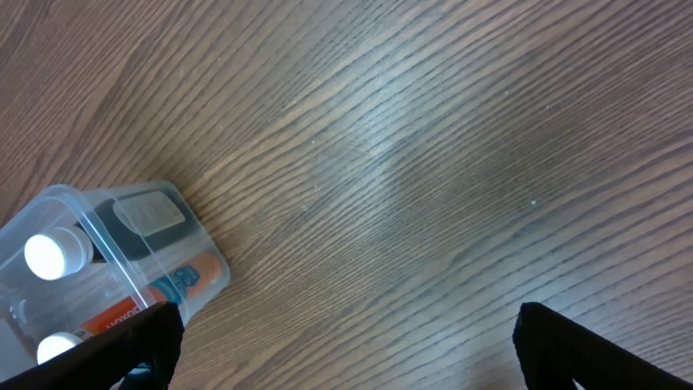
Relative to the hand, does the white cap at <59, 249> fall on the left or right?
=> I'm going with left.
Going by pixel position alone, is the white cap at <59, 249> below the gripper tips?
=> No.
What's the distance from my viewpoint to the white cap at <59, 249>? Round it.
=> It's 8 inches away.
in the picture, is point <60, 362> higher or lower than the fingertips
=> Point <60, 362> is lower in the picture.
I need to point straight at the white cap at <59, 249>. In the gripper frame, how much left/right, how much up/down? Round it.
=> It's 7 inches left and 2 inches down in the gripper's frame.
